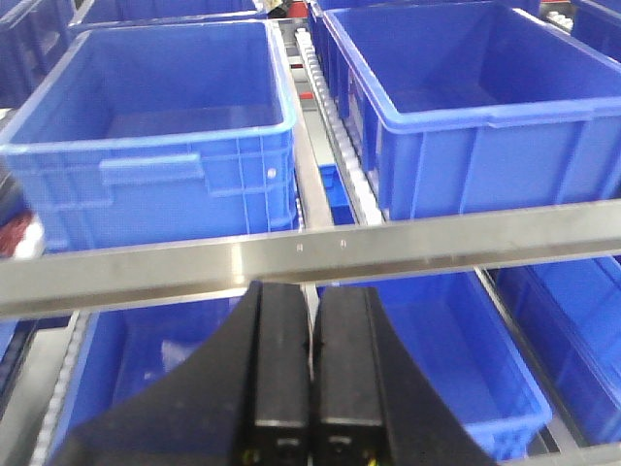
Question: How far off is the steel shelf rail at pixel [320, 254] from whoever took this picture?
Answer: about 62.5 cm

Question: Guess how far pixel [166, 168] is from the lens.
Answer: about 51.5 cm

Question: Need depth of pixel [340, 158] from the camera.
Answer: about 81.3 cm

Question: how far between pixel [340, 158] and the steel shelf rail at pixel [320, 254]
Answer: about 24.2 cm

Question: is pixel [279, 309] nearer to camera compared to pixel [458, 315]
Answer: yes

Question: Looking at this photo, is pixel [578, 393] farther from the camera than pixel [226, 229]?
Answer: yes

Question: camera to pixel [101, 35] distance pls
Answer: about 81.6 cm

Question: How far off is pixel [578, 393] from pixel [458, 315]?
Answer: about 27.8 cm

